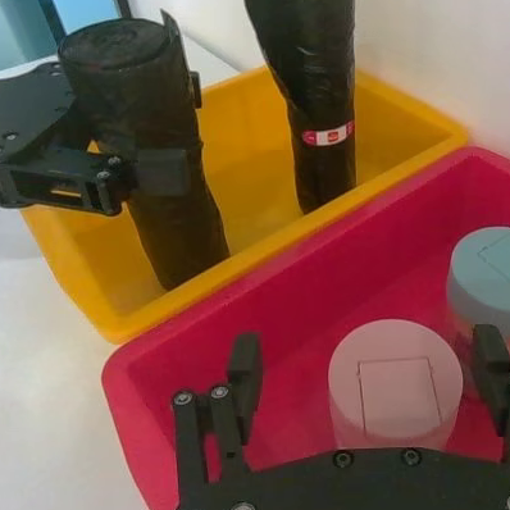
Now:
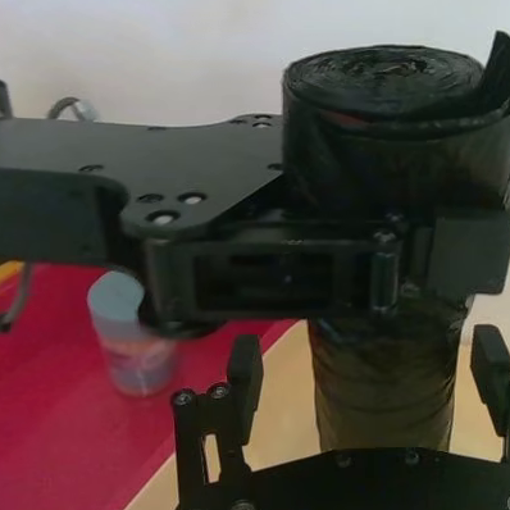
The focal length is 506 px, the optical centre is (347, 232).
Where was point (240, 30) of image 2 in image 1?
out of view
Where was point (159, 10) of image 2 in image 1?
out of view
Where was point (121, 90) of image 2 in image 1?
out of view
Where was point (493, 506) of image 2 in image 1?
on the gripper
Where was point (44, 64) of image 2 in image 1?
out of view
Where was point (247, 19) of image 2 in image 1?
out of view
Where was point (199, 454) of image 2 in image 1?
on the gripper
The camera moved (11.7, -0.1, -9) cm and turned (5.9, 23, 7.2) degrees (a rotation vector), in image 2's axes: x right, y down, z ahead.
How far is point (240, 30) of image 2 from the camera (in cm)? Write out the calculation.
Same point in image 1: out of view, so can't triangulate
Depth by eye: about 31.2 cm
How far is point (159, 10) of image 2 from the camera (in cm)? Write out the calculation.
Same point in image 1: out of view, so can't triangulate
Depth by eye: about 33.5 cm
